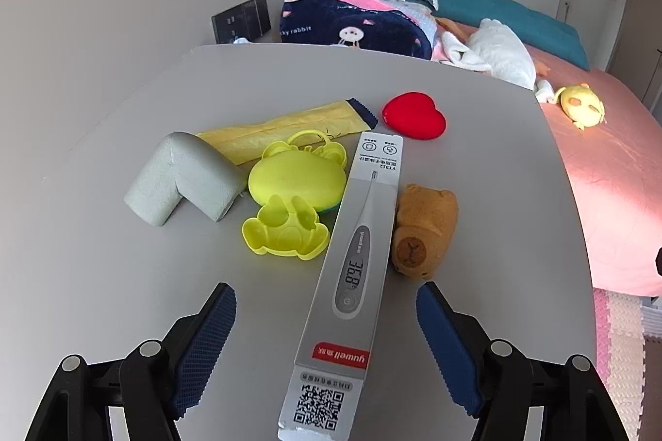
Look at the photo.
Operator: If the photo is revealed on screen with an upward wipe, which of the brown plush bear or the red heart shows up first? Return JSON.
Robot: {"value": "the brown plush bear"}
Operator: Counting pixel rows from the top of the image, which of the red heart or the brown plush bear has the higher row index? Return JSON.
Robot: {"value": "the brown plush bear"}
